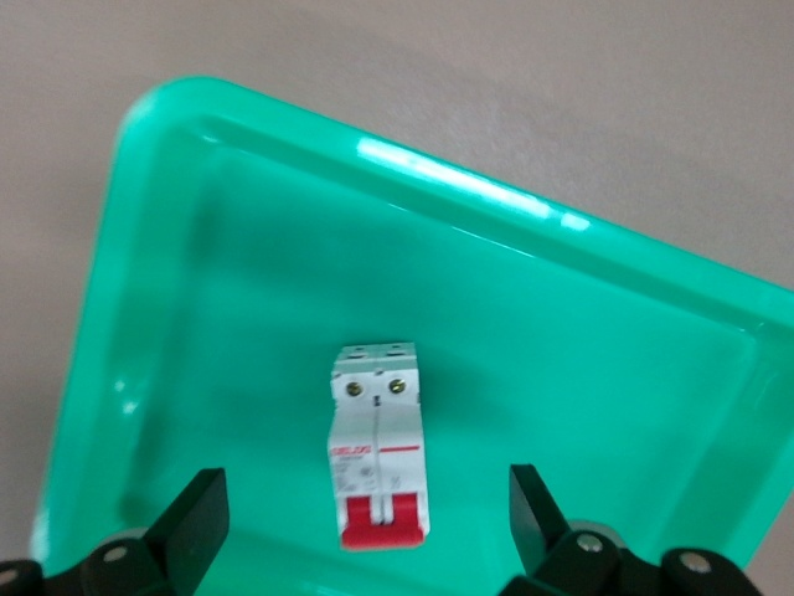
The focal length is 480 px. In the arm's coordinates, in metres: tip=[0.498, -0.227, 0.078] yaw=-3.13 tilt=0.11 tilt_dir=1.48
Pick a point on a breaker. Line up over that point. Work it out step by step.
Breaker: at (379, 440)
Spot straight below the gripper: (371, 447)
Gap right in the picture ≈ 0.002 m
Gap up in the picture ≈ 0.003 m
Picture right, in the arm's axes = (cos(yaw), sin(yaw)) = (cos(-3.13), sin(-3.13)) = (-1.000, -0.012)
Picture up, in the arm's axes = (-sin(yaw), cos(yaw)) = (0.012, -1.000)
Move = gap right · picture right + gap up · picture up = 0.002 · (-1.000, -0.012) + 0.003 · (0.012, -1.000) = (-0.002, -0.003) m
Goal = tip + move = (0.498, -0.227) + (-0.002, -0.003) = (0.496, -0.230) m
Distance to move = √((-0.002)² + (-0.003)²) = 0.004 m
Lined up before the move (within 0.02 m)? 0.004 < 0.02, so yes
